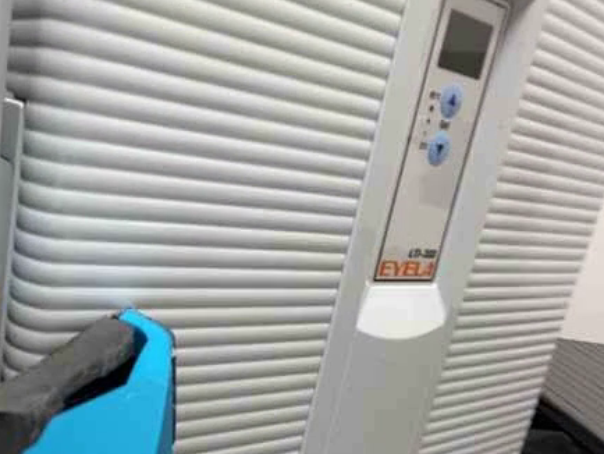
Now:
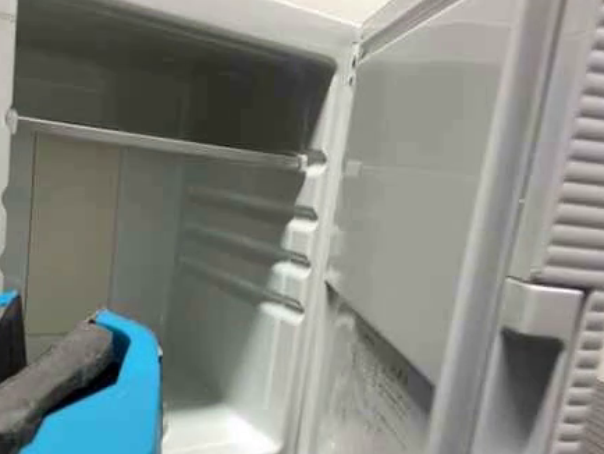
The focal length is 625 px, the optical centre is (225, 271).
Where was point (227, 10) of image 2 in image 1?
out of view
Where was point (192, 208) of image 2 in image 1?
hidden
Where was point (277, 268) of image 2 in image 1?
hidden
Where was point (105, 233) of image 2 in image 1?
hidden
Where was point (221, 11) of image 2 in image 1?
out of view
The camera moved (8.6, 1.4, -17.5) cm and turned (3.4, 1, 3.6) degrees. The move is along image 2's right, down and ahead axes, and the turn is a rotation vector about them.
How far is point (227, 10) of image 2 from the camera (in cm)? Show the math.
Match in image 1: out of view, so can't triangulate
Estimated depth ≈ 48.0 cm
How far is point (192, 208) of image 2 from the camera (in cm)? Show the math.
Match in image 1: hidden, so can't triangulate
Estimated depth ≈ 76.8 cm
